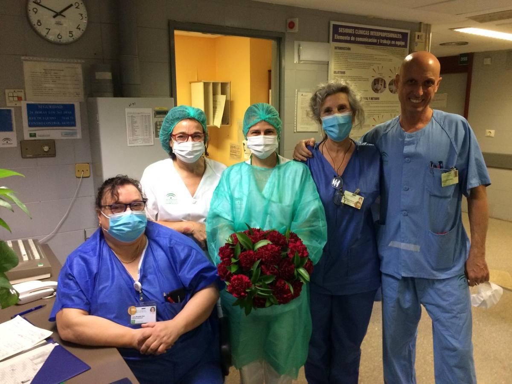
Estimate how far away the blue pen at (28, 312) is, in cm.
171.9
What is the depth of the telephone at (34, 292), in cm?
185.4
